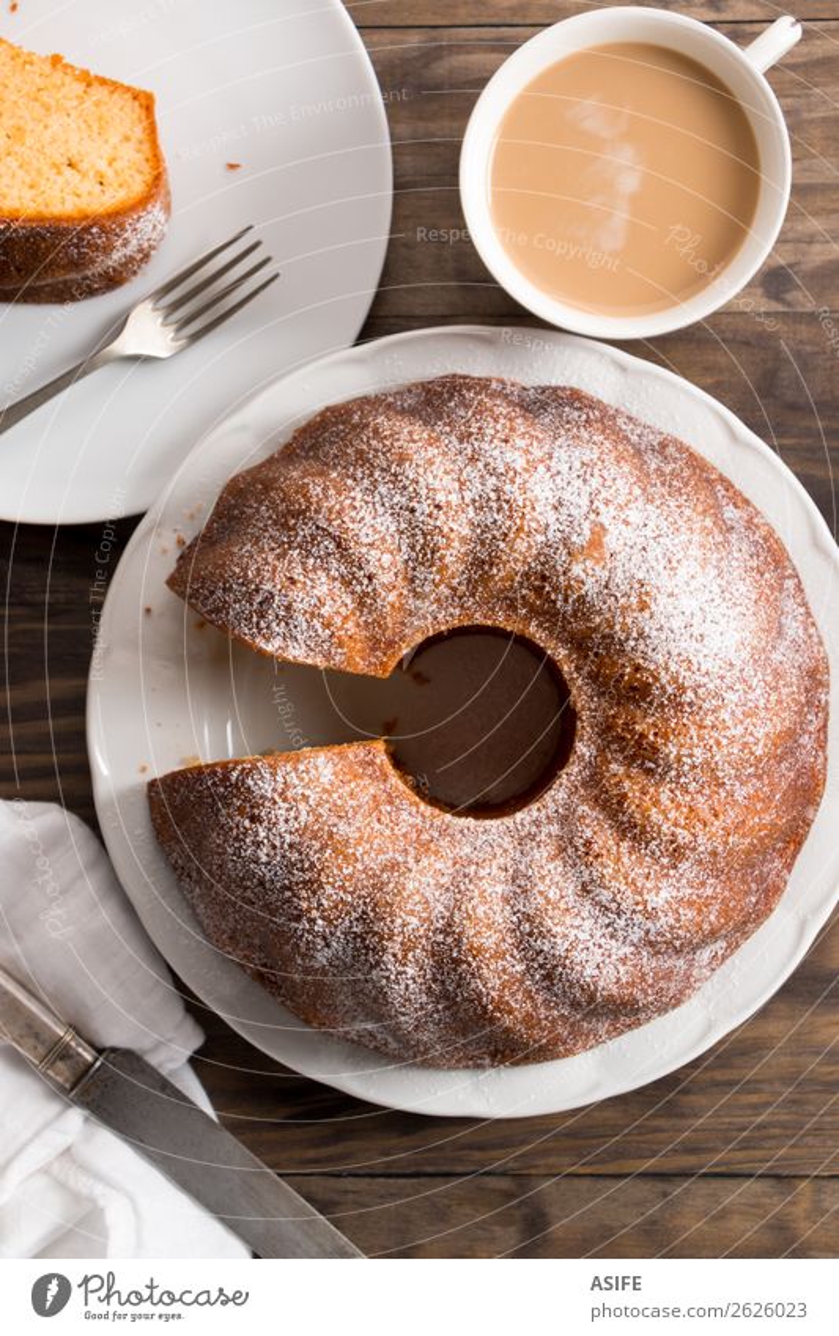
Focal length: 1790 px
**Taking depth into account, what's the distance between the white coffee cup at [687, 44] and pixel [831, 754] in inches?**
9.2 in

**13 in: is the bundt cake at [627, 782] farther than that from the camera? True or false?**
True

**How much distance lies between the bundt cake at [627, 782] and pixel [211, 897], point to point in inches?**
5.4 in

